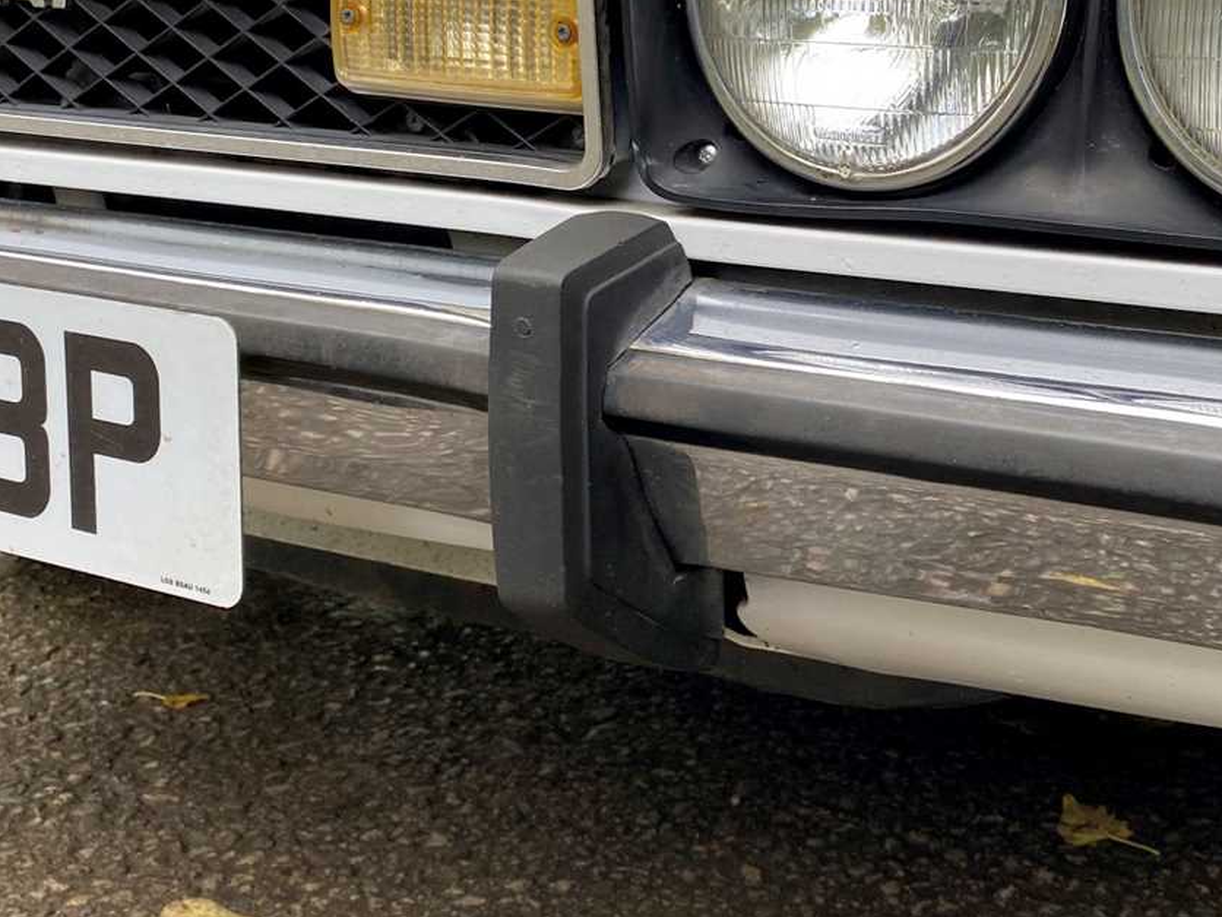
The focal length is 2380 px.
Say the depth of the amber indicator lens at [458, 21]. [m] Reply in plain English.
The distance from the camera to the amber indicator lens at [458, 21] is 0.868 m.

